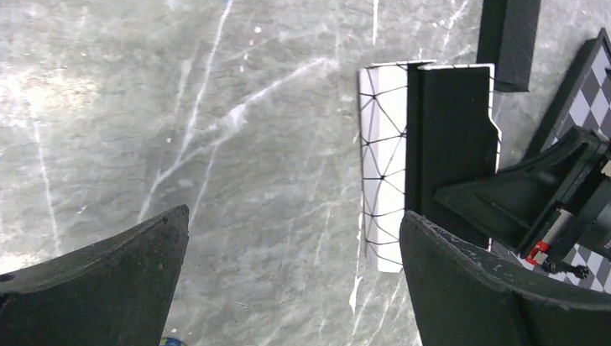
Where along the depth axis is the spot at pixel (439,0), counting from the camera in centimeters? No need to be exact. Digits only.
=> 33
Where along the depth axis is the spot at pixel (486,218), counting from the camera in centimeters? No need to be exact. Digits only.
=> 30
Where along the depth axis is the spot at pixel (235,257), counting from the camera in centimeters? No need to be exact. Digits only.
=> 26
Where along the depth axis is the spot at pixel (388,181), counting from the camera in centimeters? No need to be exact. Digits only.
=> 28
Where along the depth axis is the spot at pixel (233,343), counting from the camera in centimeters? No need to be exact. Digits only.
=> 26
